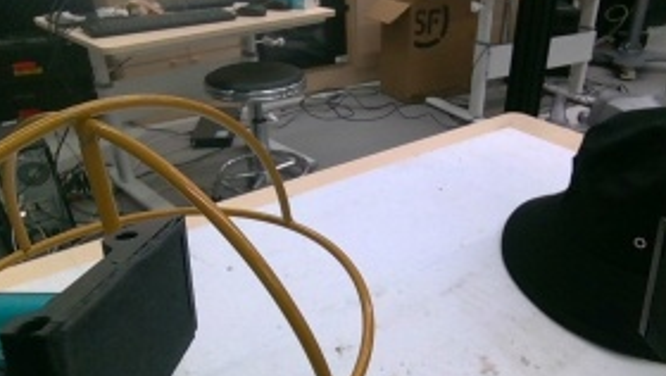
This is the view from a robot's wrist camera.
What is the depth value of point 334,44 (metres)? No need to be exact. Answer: 3.0
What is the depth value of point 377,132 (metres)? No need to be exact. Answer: 2.5
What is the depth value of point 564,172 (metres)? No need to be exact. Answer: 0.7
